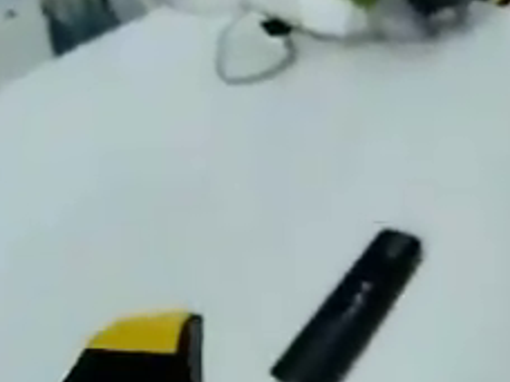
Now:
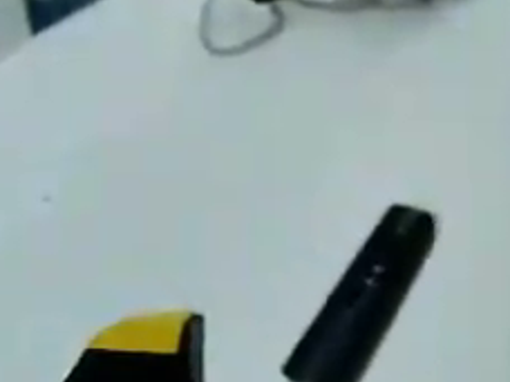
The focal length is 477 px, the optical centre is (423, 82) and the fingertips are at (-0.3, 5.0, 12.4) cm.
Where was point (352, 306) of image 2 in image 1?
[340, 316]
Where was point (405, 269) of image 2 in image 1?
[392, 286]
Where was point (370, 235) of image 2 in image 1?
[360, 256]
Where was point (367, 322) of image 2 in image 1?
[353, 331]
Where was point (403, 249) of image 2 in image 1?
[392, 269]
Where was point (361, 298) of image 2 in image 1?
[349, 310]
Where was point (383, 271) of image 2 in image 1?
[371, 287]
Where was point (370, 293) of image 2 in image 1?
[357, 306]
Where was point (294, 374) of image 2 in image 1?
[281, 375]
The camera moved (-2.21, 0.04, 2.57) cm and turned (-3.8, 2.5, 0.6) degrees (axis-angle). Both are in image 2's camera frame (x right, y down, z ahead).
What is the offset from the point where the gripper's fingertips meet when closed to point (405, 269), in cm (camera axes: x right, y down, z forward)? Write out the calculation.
Match in image 1: (392, 286)
Lens distortion: significant, but it mostly cancels in the depth
Without the rotation = (392, 286) rotated by (3.8, -2.5, -0.6) degrees = (374, 251)
Shift in x = 374 - 405 = -31 px
Pixels from centre = 374 - 423 = -49 px
Depth = (focal length * move right - pixels from centre * move ahead) / shift = (477 * (-2.21) - (-49) * 2.57) / (-31) = (-1054.17 - (-125.93)) / (-31) = -928.24 / (-31) = 29.9 cm
Right of the camera ~ -1.1 cm
Down from the camera ~ 12.3 cm
From the fingertips = (right, down, depth) - fingertips = (-1.1, 12.3, 29.9) - (-0.3, 5.0, 12.4) = (-0.8, 7.3, 17.5) cm
If I closed now, would that point be between the fingertips? no
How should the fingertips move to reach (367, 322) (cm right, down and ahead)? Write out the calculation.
Match in image 1: (353, 331)
Lens distortion: too large to triangulate
Depth ~ 25.2 cm
Right of the camera ~ -3.2 cm
Down from the camera ~ 14.0 cm
From the fingertips = (right, down, depth) - fingertips = (-3.2, 14.0, 25.2) - (-0.3, 5.0, 12.4) = (-2.9, 9.0, 12.8) cm
If I closed now, would that point be between the fingertips? no
